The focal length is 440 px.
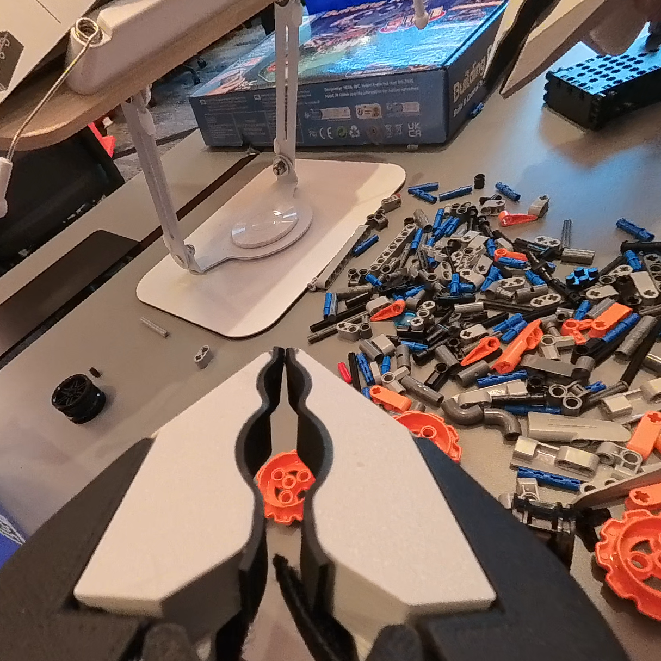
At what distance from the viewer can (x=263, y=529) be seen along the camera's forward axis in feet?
0.233

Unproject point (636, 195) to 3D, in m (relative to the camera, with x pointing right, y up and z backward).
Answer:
(0.193, 0.082, -0.322)

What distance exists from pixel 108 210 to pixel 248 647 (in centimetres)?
52.9

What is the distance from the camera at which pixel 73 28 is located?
0.686 ft

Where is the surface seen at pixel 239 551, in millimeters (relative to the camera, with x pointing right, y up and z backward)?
(-15, -36, -65)

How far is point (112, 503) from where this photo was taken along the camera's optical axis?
7.2cm

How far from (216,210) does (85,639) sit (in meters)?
0.444

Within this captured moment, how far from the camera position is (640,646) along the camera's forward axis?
0.148 metres

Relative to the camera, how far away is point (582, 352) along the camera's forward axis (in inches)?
9.35

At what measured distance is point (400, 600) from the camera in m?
0.059

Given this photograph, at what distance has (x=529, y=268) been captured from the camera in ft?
0.960

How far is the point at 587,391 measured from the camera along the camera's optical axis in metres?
0.212

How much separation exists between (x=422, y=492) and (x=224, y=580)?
3.9cm

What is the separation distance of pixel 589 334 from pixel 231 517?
0.765ft

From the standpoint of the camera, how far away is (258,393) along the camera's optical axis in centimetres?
10.8

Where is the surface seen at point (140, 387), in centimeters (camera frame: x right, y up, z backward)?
(-14.0, -4.2, -30.4)
